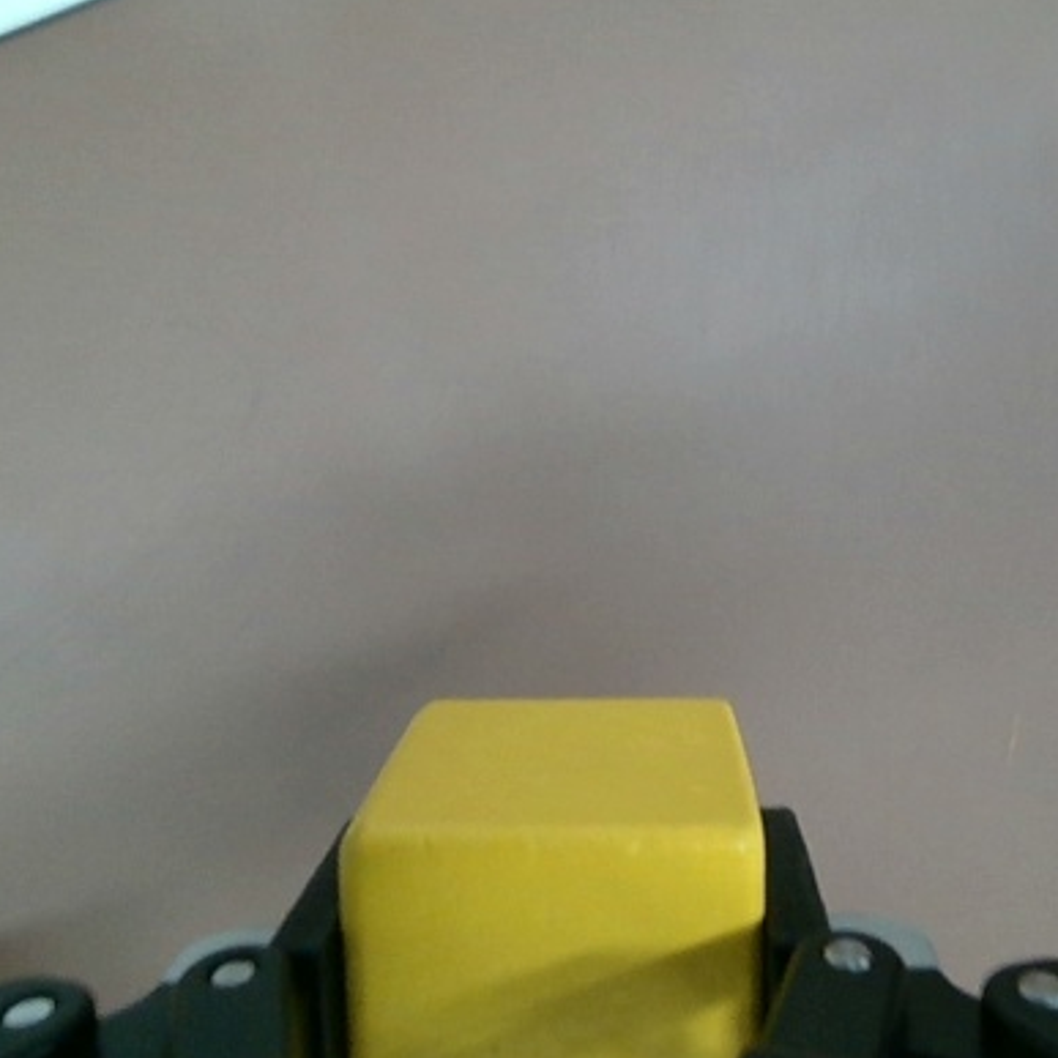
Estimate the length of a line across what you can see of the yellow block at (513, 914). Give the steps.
True size ≈ 4.8 cm
Edge pixels: (343, 914), (761, 914)
Size in the image = 761 − 343 = 418 px
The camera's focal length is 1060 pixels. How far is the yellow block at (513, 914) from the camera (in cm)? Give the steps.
Depth = focal length × true size ÷ size in the image = 1060 × 4.8 ÷ 418 = 12.2 cm
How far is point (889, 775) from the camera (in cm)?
47.3
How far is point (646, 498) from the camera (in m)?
0.462
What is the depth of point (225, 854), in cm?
48.1
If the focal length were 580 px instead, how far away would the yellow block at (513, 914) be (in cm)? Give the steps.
Depth = focal length × true size ÷ size in the image = 580 × 4.8 ÷ 418 = 6.7 cm
